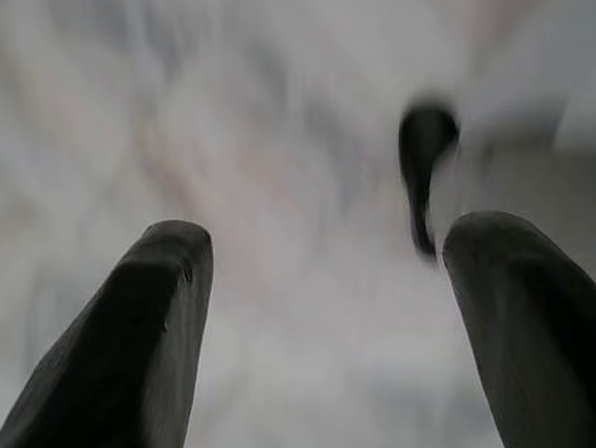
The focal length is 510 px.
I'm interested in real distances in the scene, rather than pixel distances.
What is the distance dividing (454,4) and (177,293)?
1.946 feet

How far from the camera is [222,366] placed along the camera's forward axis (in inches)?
27.36

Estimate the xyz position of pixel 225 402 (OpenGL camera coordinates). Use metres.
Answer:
(-0.101, -0.248, -0.705)

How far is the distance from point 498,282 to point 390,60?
55.3 centimetres

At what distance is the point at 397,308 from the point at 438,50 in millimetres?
319

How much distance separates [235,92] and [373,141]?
0.183 meters

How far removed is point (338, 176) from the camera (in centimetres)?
62.2

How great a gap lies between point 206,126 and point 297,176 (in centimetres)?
13.3

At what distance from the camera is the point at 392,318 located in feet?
2.111

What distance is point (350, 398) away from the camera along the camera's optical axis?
0.673 metres

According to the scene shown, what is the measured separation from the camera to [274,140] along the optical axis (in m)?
0.628

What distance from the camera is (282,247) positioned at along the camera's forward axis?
2.131 ft

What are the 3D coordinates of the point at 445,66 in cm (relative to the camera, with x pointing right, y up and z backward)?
(17.3, 18.4, -57.9)

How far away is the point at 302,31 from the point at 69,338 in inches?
23.21

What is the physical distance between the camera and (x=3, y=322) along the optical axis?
0.797 meters

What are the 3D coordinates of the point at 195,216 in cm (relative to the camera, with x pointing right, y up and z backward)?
(-13.4, 1.0, -66.0)

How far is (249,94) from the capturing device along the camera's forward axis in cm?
62.1

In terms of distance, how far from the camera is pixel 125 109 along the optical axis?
650 mm
